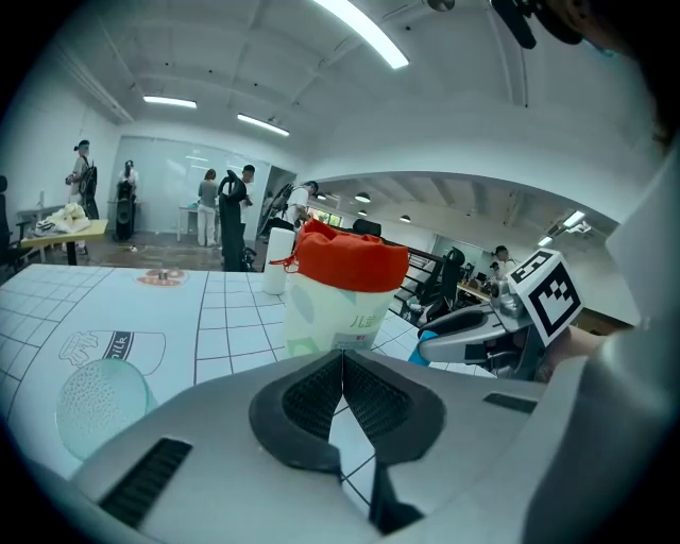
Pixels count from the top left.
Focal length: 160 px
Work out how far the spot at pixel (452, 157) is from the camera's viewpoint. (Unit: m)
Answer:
about 1.658 meters
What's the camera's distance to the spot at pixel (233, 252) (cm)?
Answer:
about 77.6 centimeters
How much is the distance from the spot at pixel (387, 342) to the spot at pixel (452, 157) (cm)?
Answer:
about 258.3 centimeters
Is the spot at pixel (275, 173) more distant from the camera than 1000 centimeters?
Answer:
no
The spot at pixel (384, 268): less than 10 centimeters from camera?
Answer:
no
